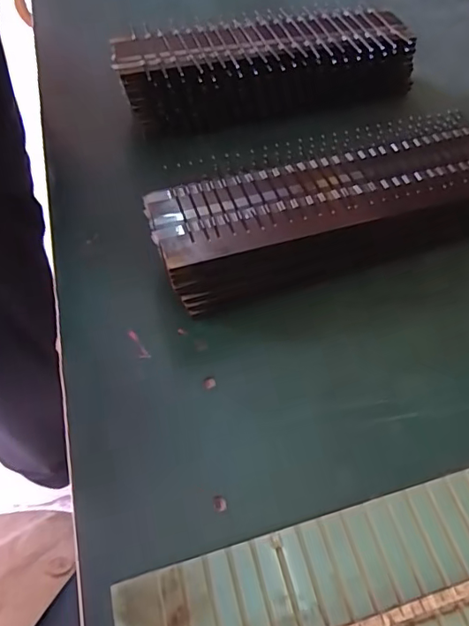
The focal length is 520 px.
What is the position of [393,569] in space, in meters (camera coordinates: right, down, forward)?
(0.077, 0.121, 0.267)

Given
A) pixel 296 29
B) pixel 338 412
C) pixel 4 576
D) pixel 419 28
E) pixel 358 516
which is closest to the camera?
pixel 358 516

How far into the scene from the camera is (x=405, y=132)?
1.241 ft

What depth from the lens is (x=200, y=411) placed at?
0.320m

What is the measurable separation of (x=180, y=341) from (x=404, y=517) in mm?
163

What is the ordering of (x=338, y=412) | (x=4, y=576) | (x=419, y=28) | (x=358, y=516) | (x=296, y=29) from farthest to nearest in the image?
(x=419, y=28) → (x=296, y=29) → (x=4, y=576) → (x=338, y=412) → (x=358, y=516)

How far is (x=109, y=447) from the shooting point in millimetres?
311

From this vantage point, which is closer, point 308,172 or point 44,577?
point 308,172

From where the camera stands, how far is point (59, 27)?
72.1 centimetres

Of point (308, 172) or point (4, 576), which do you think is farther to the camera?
point (4, 576)

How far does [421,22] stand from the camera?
1.883 ft

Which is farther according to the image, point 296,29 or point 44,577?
point 296,29

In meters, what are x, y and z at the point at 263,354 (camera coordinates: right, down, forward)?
(0.019, 0.024, 0.331)

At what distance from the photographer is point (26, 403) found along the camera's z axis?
745 mm

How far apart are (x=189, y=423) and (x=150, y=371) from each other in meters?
0.042

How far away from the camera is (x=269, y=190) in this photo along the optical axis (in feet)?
1.102

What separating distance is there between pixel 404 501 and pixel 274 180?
204 mm

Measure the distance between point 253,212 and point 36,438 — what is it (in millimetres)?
590

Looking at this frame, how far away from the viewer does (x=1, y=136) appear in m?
0.464

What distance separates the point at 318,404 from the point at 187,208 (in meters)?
0.145

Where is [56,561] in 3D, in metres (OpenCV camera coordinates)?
(-0.132, 0.181, 0.420)

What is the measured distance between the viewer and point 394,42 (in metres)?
0.434

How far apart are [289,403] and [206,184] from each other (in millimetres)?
148
